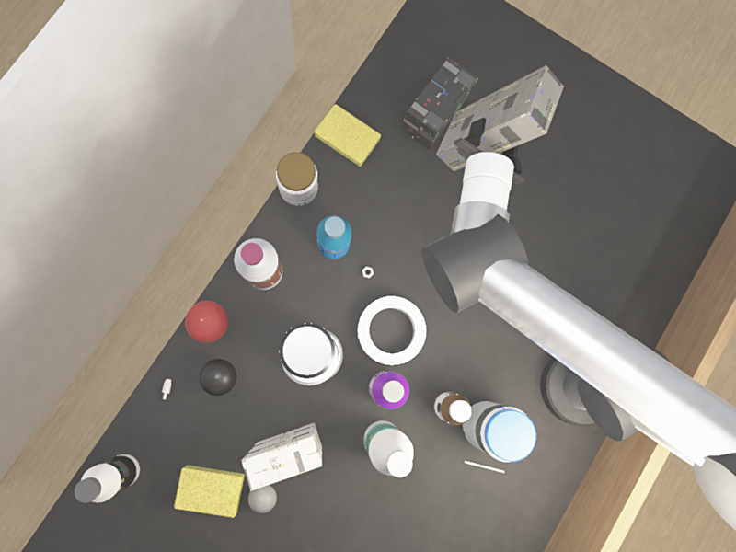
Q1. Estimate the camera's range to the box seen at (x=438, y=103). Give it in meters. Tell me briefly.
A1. Roughly 0.968m from the viewpoint.

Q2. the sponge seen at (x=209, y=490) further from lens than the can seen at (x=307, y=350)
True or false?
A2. true

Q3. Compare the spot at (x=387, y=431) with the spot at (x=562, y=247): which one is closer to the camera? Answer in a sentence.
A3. The spot at (x=387, y=431) is the nearer one.

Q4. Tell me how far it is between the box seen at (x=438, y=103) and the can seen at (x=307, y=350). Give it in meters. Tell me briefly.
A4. roughly 0.558m

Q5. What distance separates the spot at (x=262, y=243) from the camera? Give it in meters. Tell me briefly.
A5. 0.866m, roughly.

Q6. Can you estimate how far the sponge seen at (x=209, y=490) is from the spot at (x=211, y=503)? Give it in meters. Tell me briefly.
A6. Best guess: 0.019m.

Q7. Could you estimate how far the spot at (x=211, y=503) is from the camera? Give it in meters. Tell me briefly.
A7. About 0.899m.

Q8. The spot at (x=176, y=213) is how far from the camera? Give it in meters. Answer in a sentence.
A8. The spot at (x=176, y=213) sits about 1.724m away.

